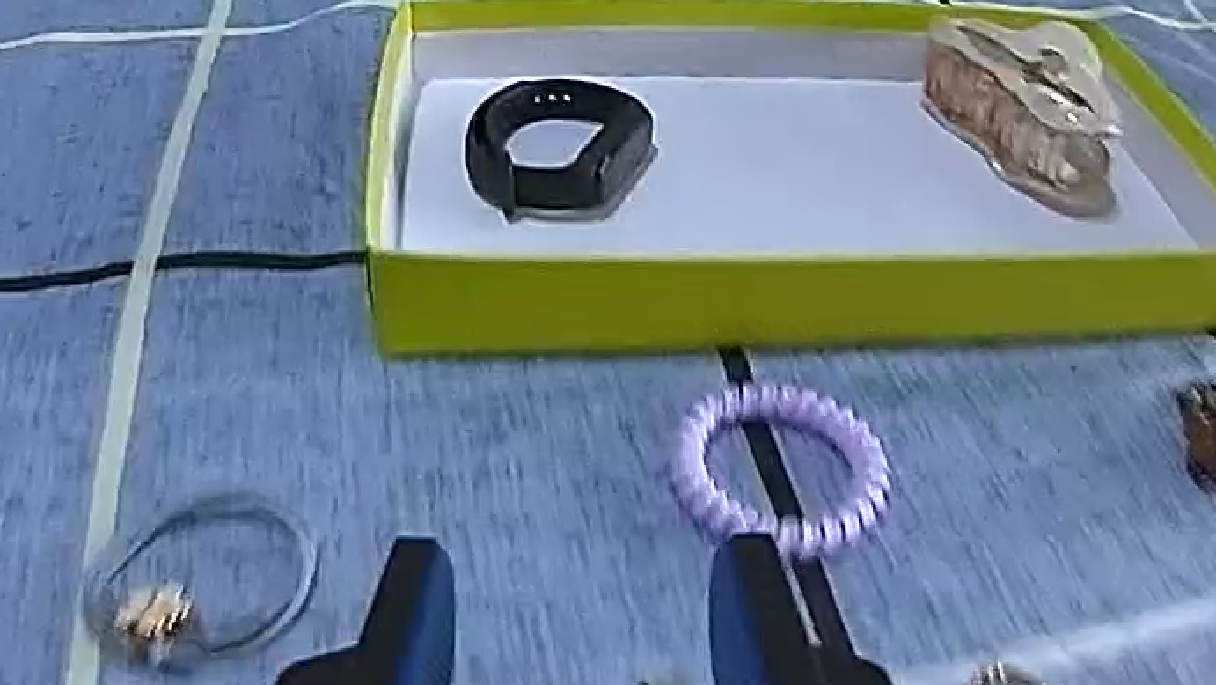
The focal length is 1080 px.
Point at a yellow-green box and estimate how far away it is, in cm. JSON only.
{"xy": [791, 106], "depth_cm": 38.7}
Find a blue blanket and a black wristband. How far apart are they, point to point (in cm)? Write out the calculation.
Blue blanket: pixel (78, 296), depth ≈ 29.5 cm
Black wristband: pixel (595, 178), depth ≈ 32.2 cm
Gap in the image plane ≈ 15.6 cm
Depth gap = 32.2 - 29.5 = 2.7 cm
Straight-line distance = √(gap in the image plane² + depth gap²) = √(15.6² + 2.7²) = 15.8 cm
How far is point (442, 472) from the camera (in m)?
0.253
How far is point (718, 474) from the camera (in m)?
0.257
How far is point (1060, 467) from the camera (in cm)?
25.9
